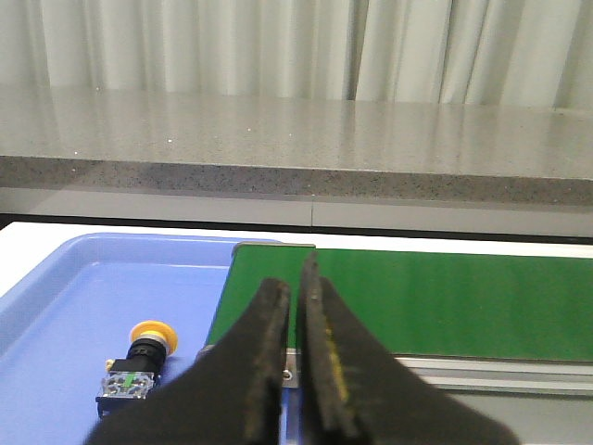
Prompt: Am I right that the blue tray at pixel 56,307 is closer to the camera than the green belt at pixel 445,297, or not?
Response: nope

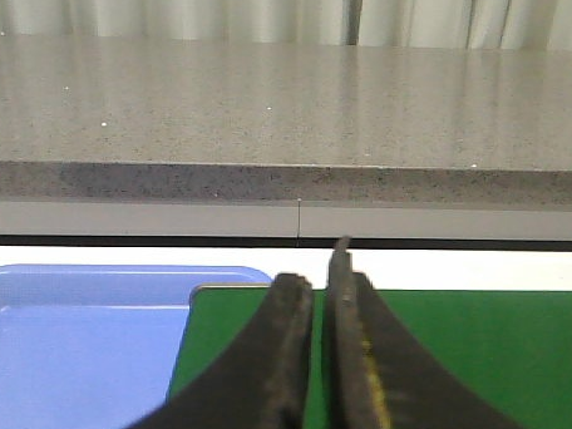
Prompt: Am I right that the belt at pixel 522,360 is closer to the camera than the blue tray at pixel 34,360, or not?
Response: yep

